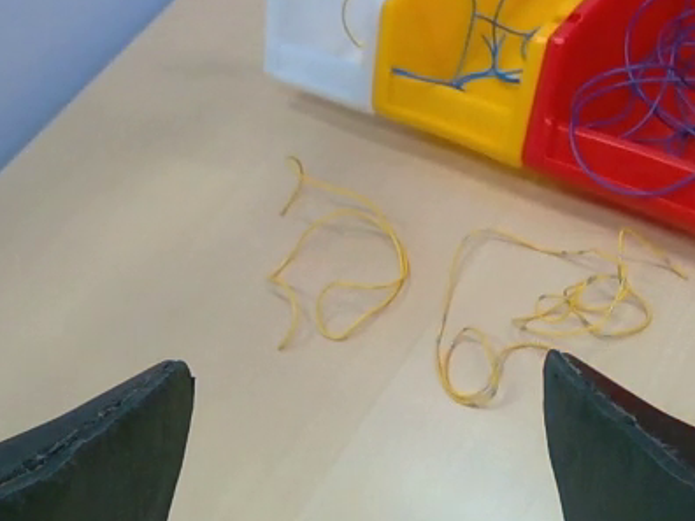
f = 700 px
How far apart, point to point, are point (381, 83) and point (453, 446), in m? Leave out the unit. 0.228
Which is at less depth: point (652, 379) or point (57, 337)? point (652, 379)
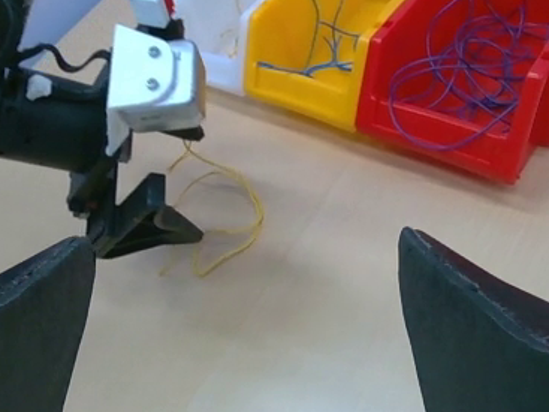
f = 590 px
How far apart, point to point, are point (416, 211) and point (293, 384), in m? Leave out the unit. 0.139
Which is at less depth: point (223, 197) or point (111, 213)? point (111, 213)
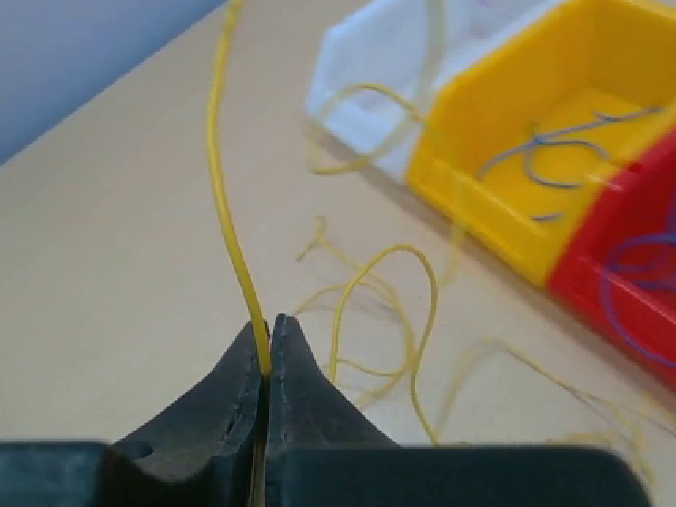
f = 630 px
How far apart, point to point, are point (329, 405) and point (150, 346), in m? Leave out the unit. 0.356
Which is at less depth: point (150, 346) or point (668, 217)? point (668, 217)
